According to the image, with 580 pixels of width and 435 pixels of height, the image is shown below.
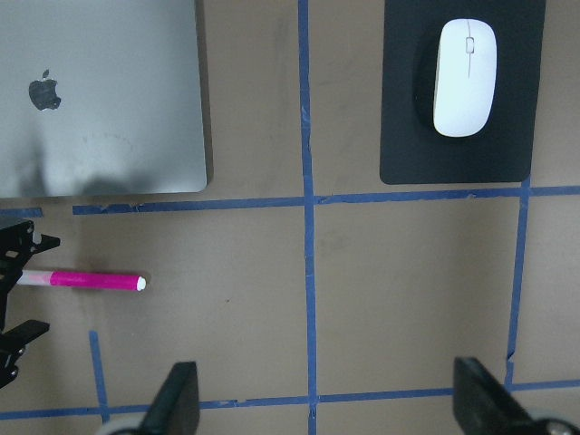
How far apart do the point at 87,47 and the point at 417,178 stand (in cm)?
35.9

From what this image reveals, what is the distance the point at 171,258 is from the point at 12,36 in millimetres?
267

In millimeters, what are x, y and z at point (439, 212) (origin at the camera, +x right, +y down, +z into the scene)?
(162, -6, 465)

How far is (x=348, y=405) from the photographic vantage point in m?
0.51

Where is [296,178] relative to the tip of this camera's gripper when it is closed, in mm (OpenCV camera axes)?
(-7, -100, 290)

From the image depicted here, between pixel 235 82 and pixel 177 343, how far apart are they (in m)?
0.30

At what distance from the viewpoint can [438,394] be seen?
51.3cm

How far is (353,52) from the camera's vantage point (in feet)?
1.40

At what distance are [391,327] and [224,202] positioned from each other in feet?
0.79

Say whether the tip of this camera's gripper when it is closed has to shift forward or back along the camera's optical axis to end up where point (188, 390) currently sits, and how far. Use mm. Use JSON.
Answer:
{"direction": "back", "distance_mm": 26}

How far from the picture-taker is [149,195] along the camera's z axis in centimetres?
44.7

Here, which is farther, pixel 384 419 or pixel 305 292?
pixel 384 419

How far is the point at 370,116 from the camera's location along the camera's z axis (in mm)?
440

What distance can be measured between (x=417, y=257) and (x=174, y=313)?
0.28 m

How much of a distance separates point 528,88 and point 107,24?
0.43 m

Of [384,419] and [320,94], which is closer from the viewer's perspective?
[320,94]

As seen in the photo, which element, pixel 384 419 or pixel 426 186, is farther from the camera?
pixel 384 419

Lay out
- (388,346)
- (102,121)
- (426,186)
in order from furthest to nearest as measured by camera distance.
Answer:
1. (388,346)
2. (426,186)
3. (102,121)

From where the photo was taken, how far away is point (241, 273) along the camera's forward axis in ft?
1.54

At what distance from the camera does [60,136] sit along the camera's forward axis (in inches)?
16.73

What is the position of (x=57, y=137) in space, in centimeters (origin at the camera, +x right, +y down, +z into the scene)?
(-23.7, -8.1, 42.5)

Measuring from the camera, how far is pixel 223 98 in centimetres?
42.9

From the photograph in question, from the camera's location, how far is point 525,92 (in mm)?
441

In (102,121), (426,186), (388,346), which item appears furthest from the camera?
(388,346)

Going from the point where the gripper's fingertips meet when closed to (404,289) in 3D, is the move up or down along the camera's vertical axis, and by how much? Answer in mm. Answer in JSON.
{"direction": "down", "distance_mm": 25}

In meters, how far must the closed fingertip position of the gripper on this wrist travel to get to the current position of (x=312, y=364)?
0.36

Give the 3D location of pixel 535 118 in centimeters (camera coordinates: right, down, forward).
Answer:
(25.9, -10.6, 44.7)
